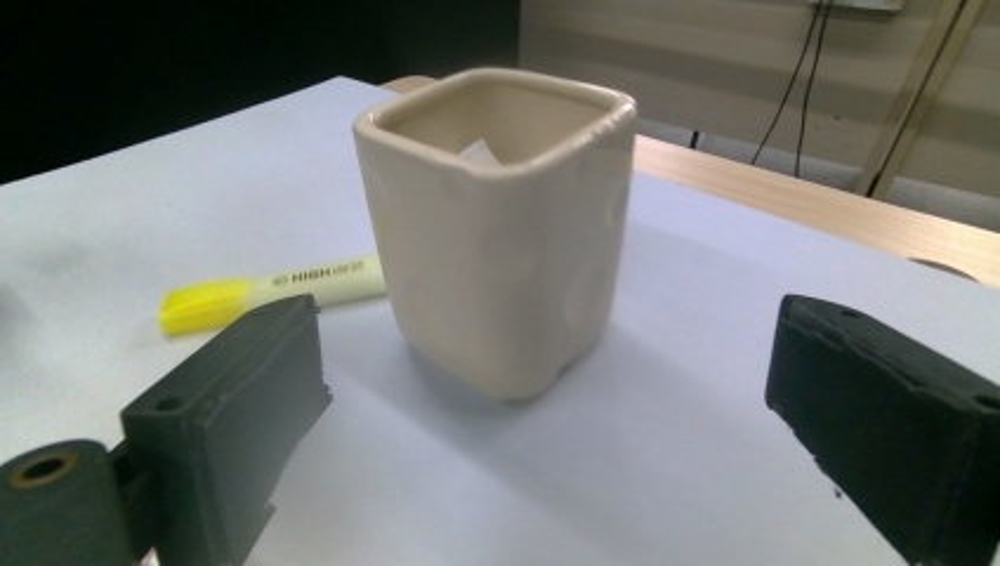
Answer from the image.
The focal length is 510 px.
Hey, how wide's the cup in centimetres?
~9.4 centimeters
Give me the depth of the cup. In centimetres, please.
~15.0 centimeters
